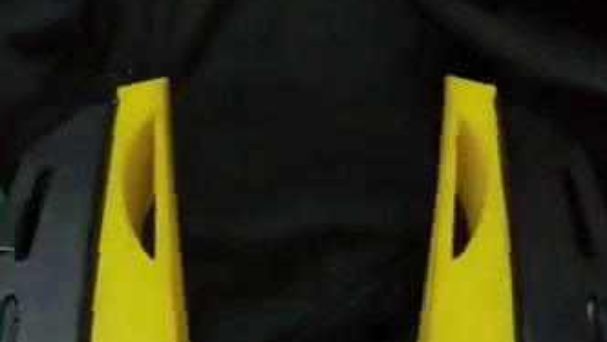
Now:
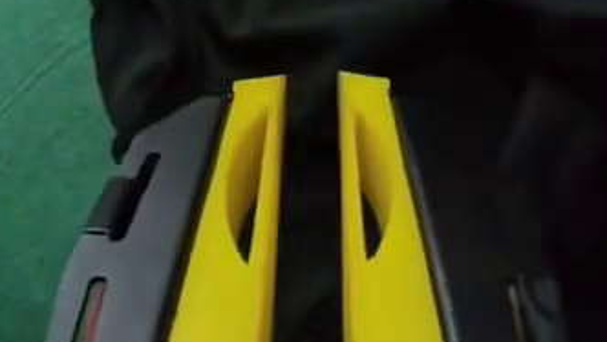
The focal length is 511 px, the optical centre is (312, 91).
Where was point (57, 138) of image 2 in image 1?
out of view
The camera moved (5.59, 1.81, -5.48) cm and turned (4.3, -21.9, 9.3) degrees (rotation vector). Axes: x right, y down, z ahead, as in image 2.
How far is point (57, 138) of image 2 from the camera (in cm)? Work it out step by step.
Match in image 1: out of view, so can't triangulate
Depth by eye ≈ 33.6 cm
